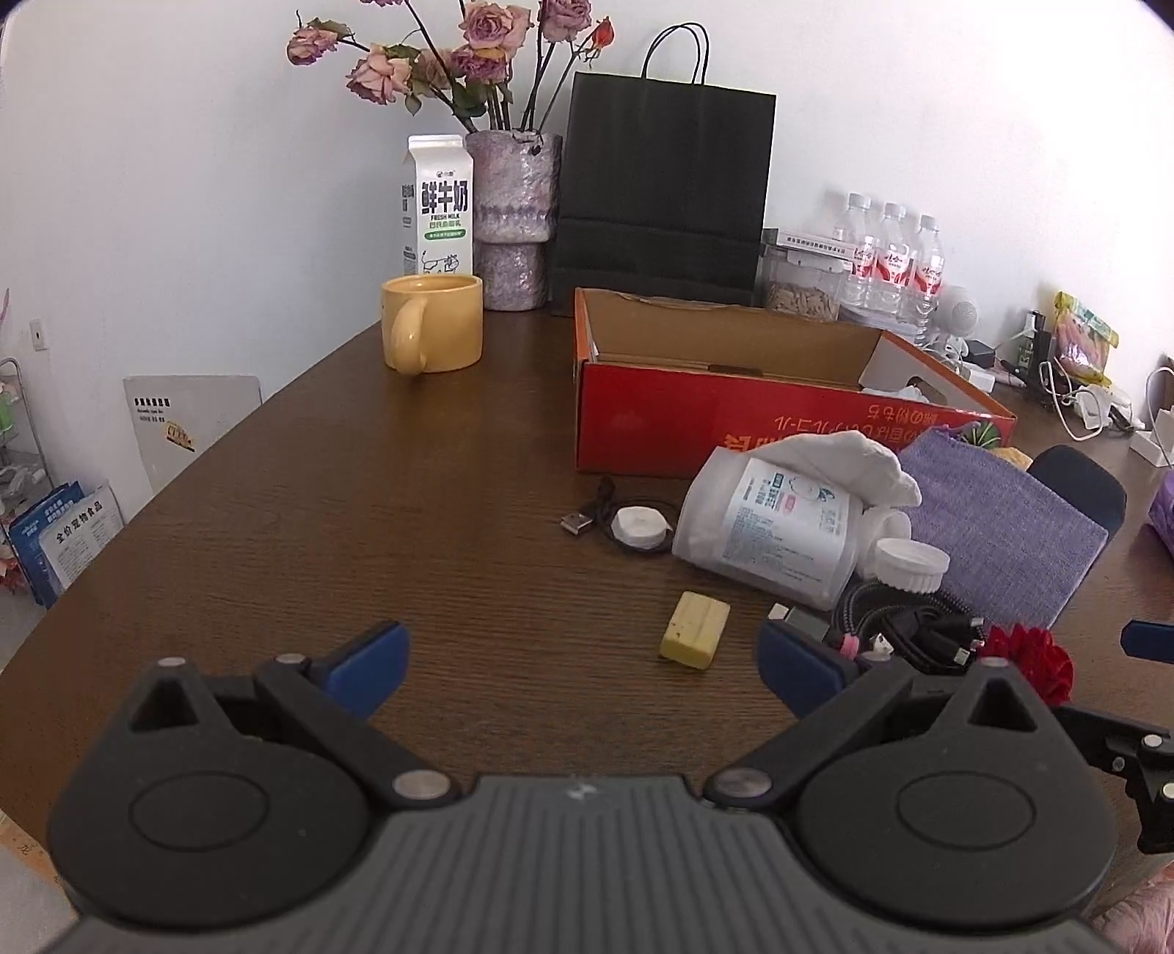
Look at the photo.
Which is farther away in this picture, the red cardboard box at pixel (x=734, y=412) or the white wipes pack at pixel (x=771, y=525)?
red cardboard box
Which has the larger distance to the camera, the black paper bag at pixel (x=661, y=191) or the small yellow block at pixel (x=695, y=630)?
black paper bag
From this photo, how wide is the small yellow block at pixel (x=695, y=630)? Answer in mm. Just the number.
22
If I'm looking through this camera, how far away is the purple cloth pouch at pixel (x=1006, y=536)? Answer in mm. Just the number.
223
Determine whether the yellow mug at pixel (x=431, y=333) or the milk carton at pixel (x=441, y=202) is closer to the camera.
yellow mug
